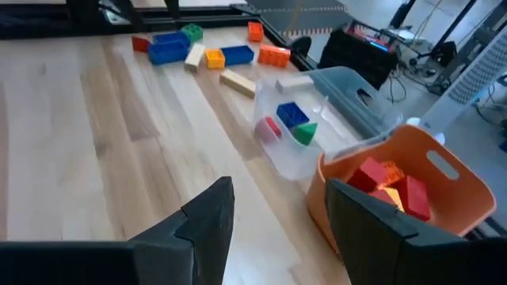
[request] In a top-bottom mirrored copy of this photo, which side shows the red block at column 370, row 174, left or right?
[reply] Right.
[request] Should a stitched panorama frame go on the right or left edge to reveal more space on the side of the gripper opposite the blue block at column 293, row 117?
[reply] Left.
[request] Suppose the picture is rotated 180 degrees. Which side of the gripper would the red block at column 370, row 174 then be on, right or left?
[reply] Left.
